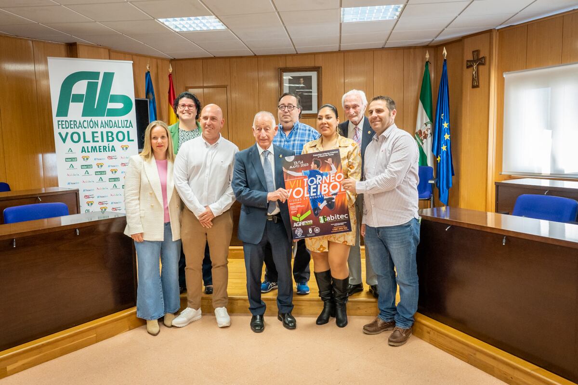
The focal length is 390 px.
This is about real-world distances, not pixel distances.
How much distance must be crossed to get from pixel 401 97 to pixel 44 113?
18.2 ft

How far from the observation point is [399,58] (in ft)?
21.2

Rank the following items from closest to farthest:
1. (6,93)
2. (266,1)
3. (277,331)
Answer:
(277,331) → (266,1) → (6,93)

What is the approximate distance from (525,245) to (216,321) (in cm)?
221

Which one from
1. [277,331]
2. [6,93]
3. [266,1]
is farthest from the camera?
[6,93]

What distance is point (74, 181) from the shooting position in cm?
500

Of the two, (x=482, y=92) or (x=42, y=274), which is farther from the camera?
(x=482, y=92)

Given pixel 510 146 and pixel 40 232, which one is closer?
pixel 40 232

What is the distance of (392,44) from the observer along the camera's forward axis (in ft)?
20.4

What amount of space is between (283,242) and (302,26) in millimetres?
3460

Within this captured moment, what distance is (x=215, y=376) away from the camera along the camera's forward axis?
2.28 meters

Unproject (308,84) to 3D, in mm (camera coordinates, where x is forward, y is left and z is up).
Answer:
(6746, -330, 1869)

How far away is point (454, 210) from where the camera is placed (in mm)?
2830

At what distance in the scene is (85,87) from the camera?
5.00 meters

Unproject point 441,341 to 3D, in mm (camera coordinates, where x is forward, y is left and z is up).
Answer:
(2547, -999, -977)

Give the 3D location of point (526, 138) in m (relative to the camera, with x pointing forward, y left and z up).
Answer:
(5.26, -3.22, 0.73)

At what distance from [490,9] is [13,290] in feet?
17.5

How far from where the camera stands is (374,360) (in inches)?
95.1

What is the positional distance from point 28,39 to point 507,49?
21.9 feet

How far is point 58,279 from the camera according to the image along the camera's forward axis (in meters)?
2.56

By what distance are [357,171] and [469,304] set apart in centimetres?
109

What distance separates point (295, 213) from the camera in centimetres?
257
